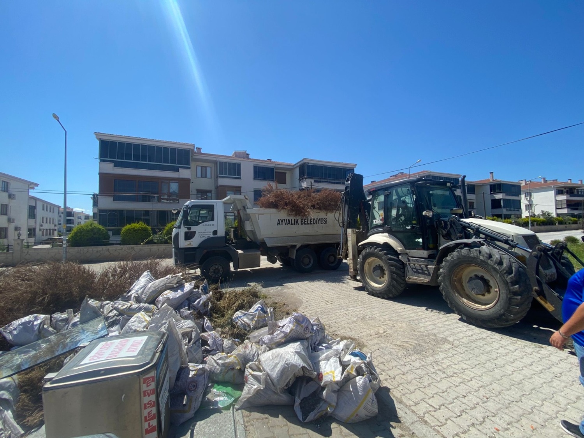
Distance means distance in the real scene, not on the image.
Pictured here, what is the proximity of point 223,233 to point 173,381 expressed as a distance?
6130mm

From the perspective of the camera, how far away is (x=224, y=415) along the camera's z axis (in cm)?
243

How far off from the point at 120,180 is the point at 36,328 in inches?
1006

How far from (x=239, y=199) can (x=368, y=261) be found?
5.00m

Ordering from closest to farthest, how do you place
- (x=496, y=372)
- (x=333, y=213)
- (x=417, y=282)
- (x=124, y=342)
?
1. (x=124, y=342)
2. (x=496, y=372)
3. (x=417, y=282)
4. (x=333, y=213)

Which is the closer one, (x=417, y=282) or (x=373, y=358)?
(x=373, y=358)

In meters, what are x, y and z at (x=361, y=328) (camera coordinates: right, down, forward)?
(1.14, 1.81, 4.42)

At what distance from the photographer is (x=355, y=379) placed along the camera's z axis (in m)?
2.45

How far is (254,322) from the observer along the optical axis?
394 centimetres

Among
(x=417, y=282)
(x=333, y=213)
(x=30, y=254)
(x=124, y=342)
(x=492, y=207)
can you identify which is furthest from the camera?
(x=492, y=207)

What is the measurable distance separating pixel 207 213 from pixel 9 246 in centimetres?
1500

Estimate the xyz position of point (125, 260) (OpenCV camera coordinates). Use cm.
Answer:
(-374, 93, 602)

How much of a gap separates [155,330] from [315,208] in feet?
25.2

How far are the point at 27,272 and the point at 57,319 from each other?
1.53 m

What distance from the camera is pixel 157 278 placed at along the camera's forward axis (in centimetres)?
573

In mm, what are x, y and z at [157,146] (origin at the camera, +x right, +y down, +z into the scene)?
(-13076, -7057, 25906)

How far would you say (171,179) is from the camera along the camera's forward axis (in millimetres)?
26672

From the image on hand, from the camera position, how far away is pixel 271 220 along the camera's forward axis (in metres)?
9.34

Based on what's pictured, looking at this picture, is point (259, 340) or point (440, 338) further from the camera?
point (440, 338)

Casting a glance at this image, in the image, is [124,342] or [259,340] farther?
[259,340]

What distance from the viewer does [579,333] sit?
6.72 feet

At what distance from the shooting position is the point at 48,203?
58.2 m

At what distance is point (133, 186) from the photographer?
25.4m
